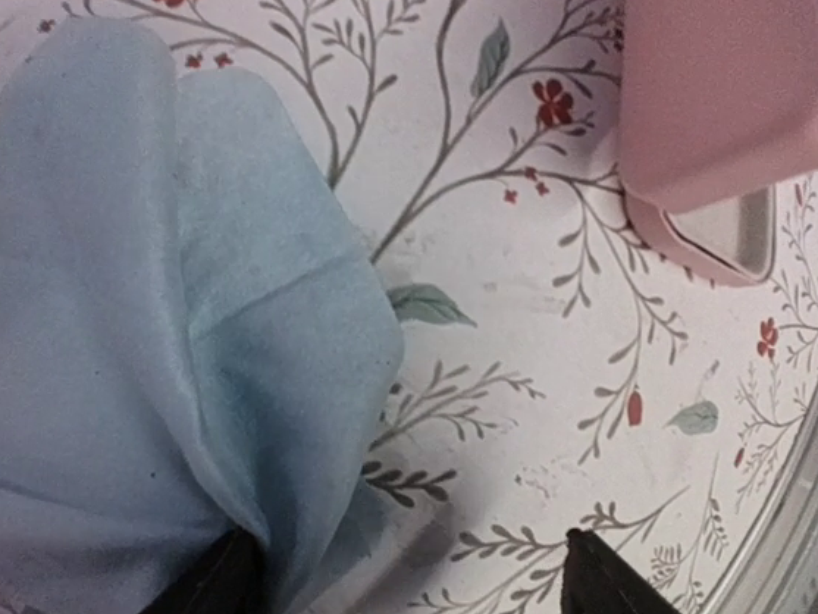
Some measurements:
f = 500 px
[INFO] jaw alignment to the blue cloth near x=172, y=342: Left 43 millimetres and up 45 millimetres.
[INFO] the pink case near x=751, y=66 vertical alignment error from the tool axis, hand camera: Up 97 millimetres.
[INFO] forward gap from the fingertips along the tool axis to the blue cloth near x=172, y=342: 10 millimetres.
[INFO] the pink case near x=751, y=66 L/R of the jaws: Right.
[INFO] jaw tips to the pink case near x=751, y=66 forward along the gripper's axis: 21 millimetres.
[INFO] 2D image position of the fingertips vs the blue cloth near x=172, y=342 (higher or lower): Lower.
